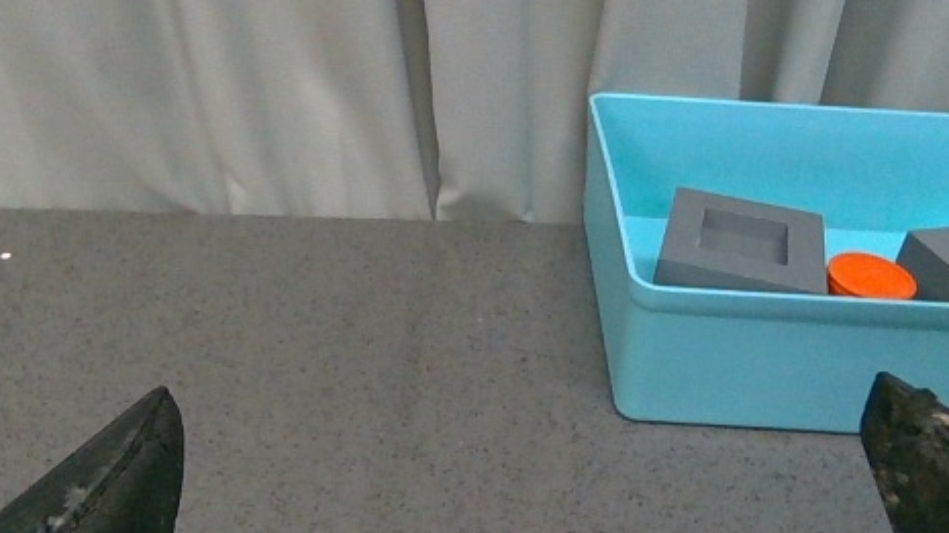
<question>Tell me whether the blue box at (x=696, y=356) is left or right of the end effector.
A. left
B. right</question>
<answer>B</answer>
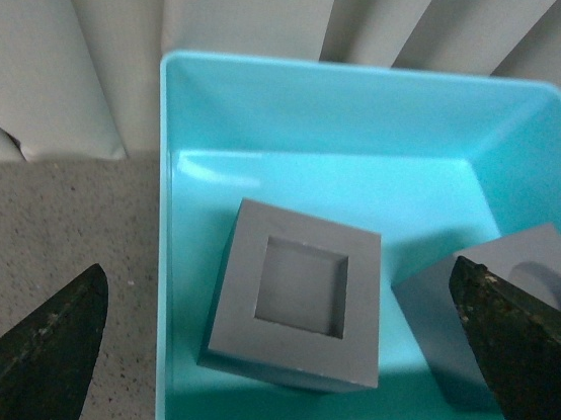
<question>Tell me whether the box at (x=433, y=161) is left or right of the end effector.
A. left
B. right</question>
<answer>B</answer>
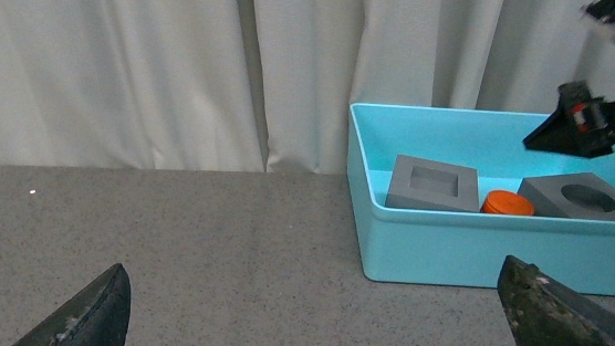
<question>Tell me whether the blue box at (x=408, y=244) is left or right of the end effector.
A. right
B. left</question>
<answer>A</answer>
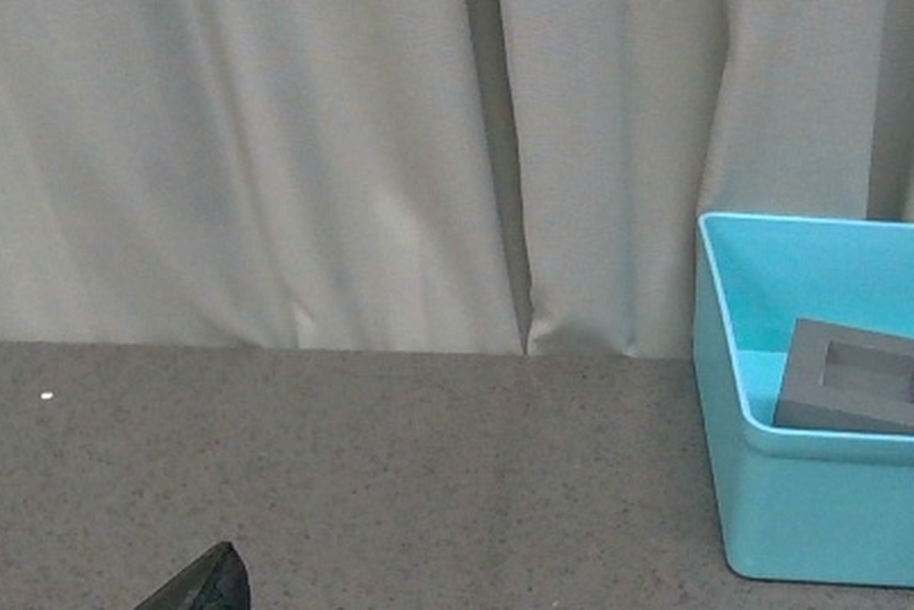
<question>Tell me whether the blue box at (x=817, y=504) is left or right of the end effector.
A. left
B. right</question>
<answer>B</answer>
